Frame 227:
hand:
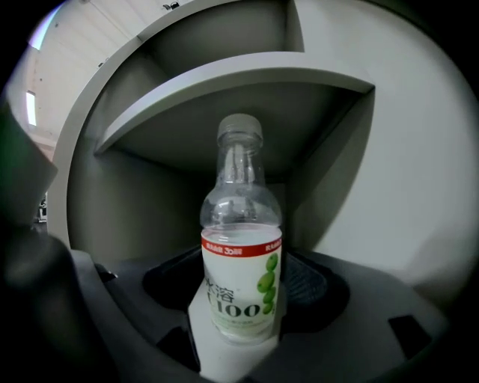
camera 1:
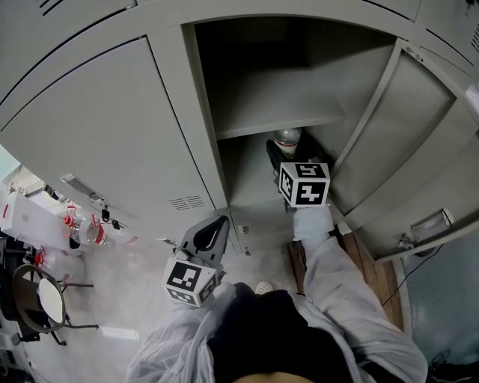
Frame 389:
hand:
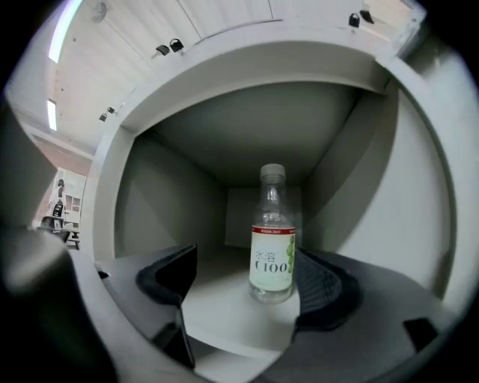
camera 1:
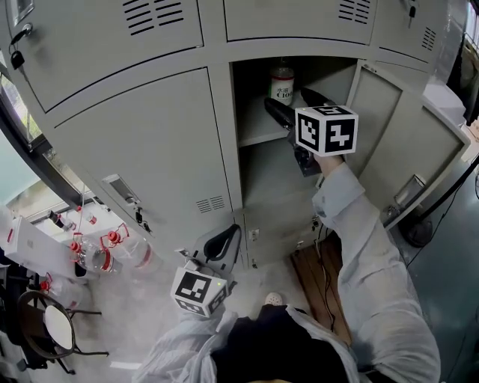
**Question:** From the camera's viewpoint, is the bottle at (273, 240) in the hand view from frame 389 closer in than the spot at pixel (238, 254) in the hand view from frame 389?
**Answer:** yep

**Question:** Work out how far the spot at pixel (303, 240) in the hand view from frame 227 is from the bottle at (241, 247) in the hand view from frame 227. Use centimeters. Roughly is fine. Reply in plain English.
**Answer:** A string stretched from the spot at pixel (303, 240) in the hand view from frame 227 to the bottle at (241, 247) in the hand view from frame 227 would measure 17 cm.

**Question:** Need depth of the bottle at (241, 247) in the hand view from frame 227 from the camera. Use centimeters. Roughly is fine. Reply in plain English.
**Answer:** From where the picture was taken, the bottle at (241, 247) in the hand view from frame 227 is about 6 cm away.

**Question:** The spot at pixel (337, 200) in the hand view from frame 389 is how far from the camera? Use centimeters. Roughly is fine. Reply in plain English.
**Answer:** The range from the camera to the spot at pixel (337, 200) in the hand view from frame 389 is 14 cm.

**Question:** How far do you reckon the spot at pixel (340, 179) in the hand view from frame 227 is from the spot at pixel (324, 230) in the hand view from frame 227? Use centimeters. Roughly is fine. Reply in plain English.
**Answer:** The segment joining the spot at pixel (340, 179) in the hand view from frame 227 and the spot at pixel (324, 230) in the hand view from frame 227 has a length of 6 cm.

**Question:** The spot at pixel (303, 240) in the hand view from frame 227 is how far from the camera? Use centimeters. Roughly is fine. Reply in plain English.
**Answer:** The scene depth at the spot at pixel (303, 240) in the hand view from frame 227 is 18 cm.

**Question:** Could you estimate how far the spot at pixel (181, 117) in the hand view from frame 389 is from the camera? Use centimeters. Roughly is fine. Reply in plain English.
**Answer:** The scene depth at the spot at pixel (181, 117) in the hand view from frame 389 is 12 cm.

